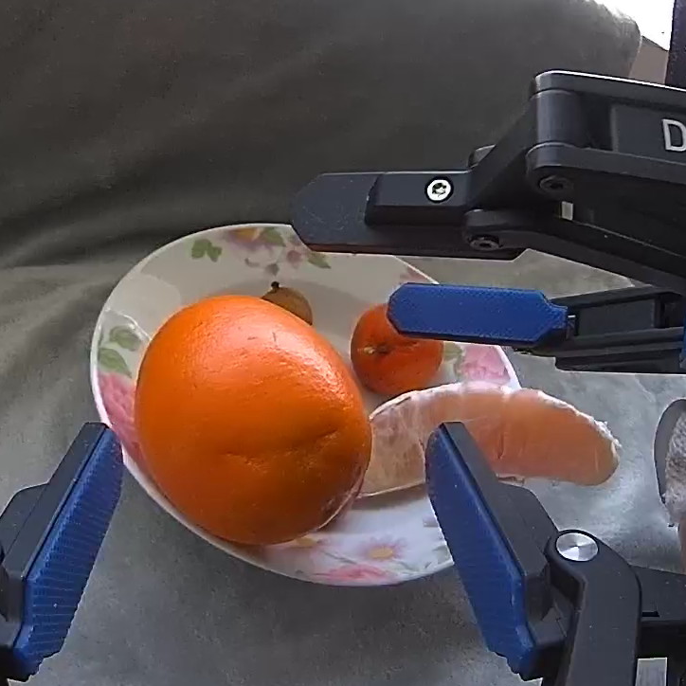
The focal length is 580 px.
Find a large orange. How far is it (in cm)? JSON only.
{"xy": [251, 423], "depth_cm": 13.8}
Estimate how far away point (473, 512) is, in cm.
8.9
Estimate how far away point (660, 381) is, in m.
0.320
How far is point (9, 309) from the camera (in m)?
0.242
